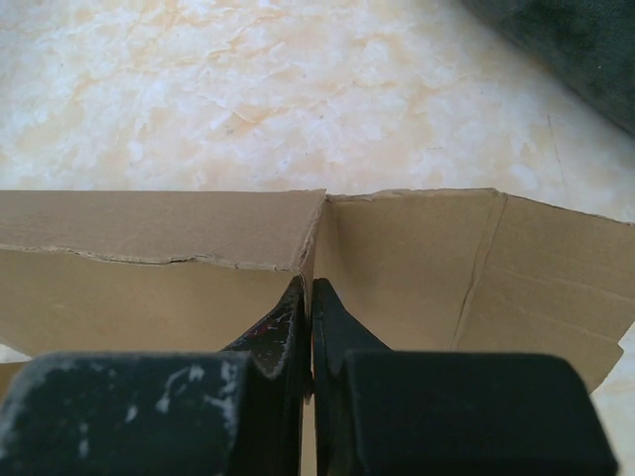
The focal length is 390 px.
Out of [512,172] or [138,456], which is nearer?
[138,456]

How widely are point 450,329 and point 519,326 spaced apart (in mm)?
36

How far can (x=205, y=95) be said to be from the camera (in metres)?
0.382

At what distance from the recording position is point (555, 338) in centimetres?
20.8

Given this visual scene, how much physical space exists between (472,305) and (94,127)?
0.390 m

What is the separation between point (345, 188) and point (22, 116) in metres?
0.362

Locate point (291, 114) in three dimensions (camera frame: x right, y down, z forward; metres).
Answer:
(-0.024, -0.117, 0.360)

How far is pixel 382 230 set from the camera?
0.203 metres

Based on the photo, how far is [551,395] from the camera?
0.033 m

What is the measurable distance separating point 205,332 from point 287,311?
0.130 meters

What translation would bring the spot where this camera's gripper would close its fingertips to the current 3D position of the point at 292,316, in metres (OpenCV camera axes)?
(-0.003, 0.000, -0.044)

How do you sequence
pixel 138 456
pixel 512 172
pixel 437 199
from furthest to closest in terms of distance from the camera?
pixel 512 172 → pixel 437 199 → pixel 138 456

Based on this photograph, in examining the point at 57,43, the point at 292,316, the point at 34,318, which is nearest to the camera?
the point at 292,316

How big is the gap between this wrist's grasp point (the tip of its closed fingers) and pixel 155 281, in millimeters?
107

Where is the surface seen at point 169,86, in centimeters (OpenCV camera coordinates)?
(-15.1, -15.7, 39.3)

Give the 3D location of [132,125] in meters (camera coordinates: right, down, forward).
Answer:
(-0.184, -0.115, 0.385)

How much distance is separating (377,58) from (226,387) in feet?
1.267

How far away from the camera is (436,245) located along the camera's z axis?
0.663 feet

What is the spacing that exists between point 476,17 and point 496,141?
135 millimetres

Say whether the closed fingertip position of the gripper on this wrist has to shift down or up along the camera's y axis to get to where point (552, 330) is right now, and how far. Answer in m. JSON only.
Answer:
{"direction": "down", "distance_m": 0.028}

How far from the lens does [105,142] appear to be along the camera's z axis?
1.257ft

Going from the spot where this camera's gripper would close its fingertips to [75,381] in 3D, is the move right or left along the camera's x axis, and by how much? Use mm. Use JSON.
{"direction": "left", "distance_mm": 17}

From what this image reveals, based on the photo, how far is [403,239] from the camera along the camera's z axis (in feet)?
0.667

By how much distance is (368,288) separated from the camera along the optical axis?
0.213 m

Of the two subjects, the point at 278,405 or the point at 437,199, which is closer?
the point at 278,405

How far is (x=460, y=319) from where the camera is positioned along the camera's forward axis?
213 millimetres

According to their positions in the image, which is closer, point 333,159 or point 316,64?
point 333,159
